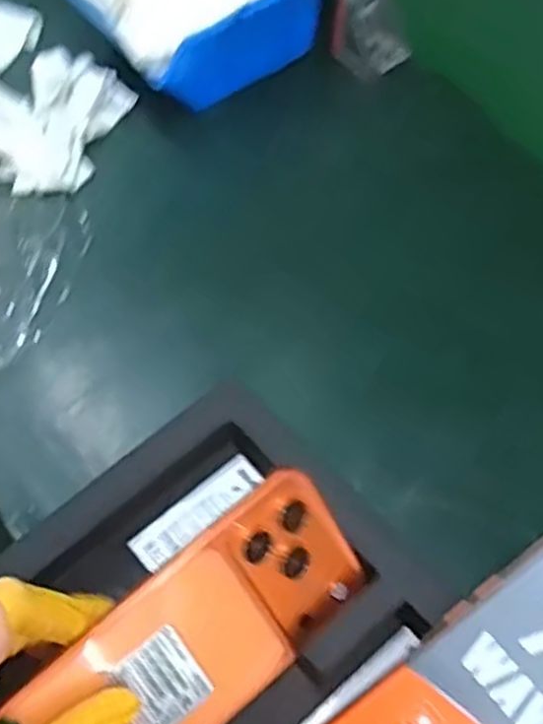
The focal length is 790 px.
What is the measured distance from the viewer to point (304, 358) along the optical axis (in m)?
0.446

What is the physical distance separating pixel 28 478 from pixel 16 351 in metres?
0.074

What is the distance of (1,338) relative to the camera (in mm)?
430

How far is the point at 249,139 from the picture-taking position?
52.2cm

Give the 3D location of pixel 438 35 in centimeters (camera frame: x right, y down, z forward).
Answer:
(16.9, -33.3, 85.4)

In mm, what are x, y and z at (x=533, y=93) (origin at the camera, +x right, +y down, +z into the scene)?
(265, -273, 853)

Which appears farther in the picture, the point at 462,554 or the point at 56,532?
the point at 462,554

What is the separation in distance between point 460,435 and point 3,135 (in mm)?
326

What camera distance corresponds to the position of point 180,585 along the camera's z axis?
317 millimetres

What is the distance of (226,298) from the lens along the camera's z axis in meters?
0.464

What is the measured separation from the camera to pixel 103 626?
0.995ft

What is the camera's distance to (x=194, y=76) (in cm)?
48.3

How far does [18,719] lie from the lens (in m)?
0.281

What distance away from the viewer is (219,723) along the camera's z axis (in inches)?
12.87

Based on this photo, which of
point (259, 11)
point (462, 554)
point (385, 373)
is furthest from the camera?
point (259, 11)

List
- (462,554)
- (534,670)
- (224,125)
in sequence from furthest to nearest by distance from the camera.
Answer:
1. (224,125)
2. (462,554)
3. (534,670)

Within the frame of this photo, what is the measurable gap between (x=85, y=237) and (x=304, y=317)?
13.8 cm

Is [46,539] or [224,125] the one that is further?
[224,125]

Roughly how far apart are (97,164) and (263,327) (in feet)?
0.497

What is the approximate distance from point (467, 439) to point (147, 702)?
20.7cm

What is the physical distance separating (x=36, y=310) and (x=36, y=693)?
0.732 feet

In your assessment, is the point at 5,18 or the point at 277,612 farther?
the point at 5,18

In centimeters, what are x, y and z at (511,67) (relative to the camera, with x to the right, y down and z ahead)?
(24.2, -29.8, 84.9)
